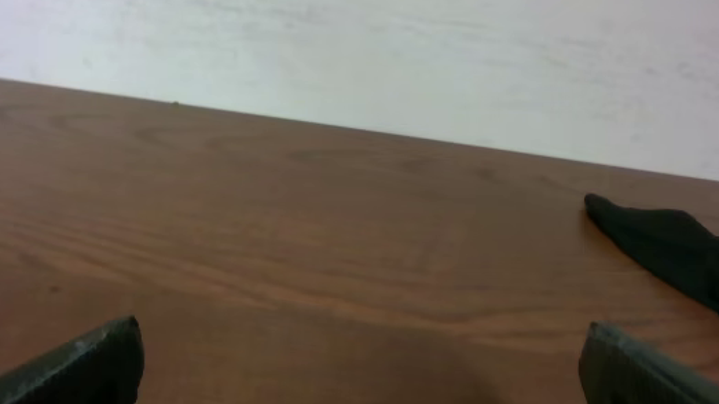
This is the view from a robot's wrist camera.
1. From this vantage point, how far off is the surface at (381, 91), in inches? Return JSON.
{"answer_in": 23.2}
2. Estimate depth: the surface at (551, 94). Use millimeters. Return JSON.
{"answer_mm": 563}
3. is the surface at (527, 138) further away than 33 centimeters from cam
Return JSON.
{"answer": true}
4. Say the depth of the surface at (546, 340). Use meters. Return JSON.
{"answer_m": 0.327}
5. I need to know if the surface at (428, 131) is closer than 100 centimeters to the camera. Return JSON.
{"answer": true}
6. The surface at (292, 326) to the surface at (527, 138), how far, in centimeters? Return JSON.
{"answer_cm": 42.8}
